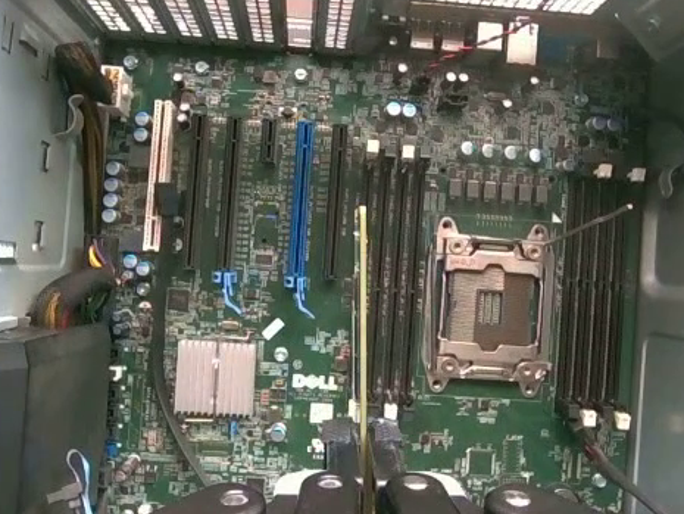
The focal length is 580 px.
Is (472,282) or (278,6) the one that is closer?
(278,6)

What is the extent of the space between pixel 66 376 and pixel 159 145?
138 millimetres

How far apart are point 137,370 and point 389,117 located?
0.692 ft

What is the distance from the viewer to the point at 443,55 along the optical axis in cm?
34.1

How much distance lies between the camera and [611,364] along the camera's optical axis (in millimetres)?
349

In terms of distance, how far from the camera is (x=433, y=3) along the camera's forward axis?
31.3 centimetres

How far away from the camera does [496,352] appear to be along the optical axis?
1.128ft

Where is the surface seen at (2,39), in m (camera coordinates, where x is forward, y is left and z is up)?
(0.231, 0.139, 0.089)

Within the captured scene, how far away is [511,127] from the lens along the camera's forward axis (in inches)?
13.86

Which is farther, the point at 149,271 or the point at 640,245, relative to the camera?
the point at 640,245

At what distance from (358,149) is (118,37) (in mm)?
156

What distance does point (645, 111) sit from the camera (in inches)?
13.83

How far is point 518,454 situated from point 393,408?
3.39 inches

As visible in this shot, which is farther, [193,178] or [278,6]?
[193,178]

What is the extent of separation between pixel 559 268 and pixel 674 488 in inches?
5.23

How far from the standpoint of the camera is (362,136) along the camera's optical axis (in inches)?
13.65

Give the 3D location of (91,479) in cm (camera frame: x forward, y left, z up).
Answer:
(28.8, 12.6, -11.2)

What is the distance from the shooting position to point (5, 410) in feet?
0.70

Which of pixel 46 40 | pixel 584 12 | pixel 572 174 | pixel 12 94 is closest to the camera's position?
pixel 12 94

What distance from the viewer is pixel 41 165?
0.904ft

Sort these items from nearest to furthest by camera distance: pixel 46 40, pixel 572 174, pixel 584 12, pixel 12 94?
pixel 12 94 → pixel 46 40 → pixel 584 12 → pixel 572 174

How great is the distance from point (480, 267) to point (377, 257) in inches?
2.39

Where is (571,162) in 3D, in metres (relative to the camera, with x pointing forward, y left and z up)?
(0.348, -0.137, 0.056)
